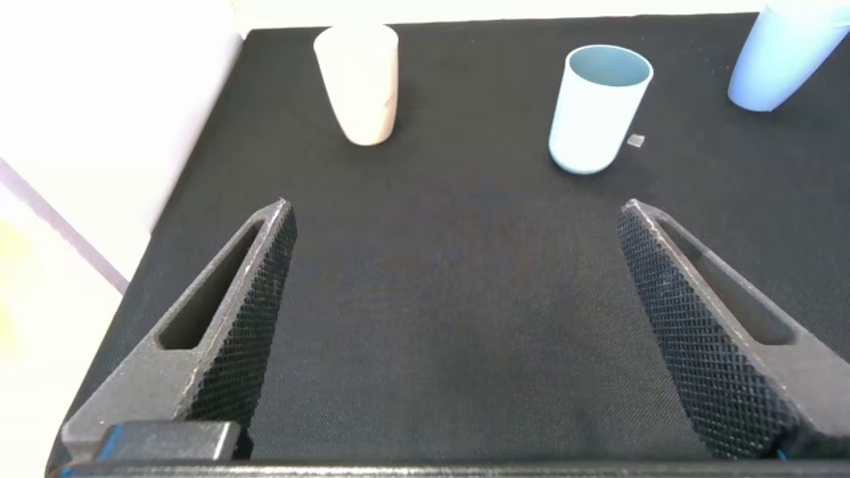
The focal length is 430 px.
- how big is the beige cup located at (349, 72) lengthwise
Answer in centimeters. No need to be exact. Don't use digits.
- Twelve centimetres.
- 3 centimetres: is the beige cup located at (349, 72) wider than that? Return a boolean.
- True
- What distance is the light blue cup located at (801, 27) from the camera at, in centimeters? No need to be exact. Don't use digits.
- Forty centimetres.
- Distance from the beige cup located at (349, 72) to the light blue cup located at (801, 27), in centimeters? No need to be exact. Don't use digits.
- Forty-two centimetres.
